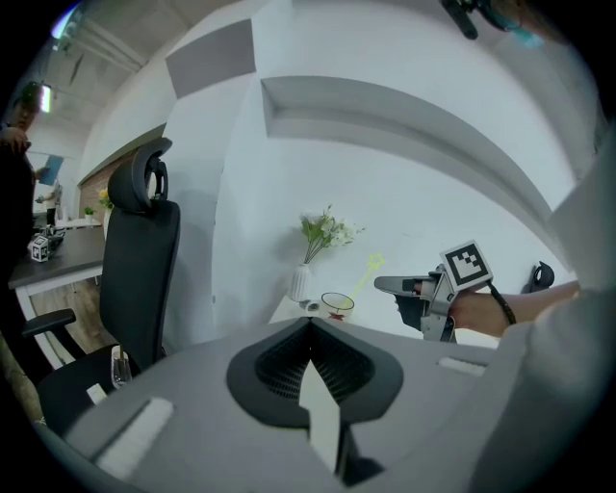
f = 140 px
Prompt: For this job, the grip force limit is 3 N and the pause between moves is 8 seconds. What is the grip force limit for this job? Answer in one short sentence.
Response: The grip force limit is 3 N.

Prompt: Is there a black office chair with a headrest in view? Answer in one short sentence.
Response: Yes, a black office chair with a headrest is on the left.

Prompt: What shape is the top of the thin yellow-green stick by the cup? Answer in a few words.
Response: A star shape

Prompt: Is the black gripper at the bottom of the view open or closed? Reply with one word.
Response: Closed

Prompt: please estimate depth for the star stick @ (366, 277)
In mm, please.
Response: roughly 501 millimeters

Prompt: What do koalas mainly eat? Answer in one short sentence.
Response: Koalas mainly eat eucalyptus leaves.

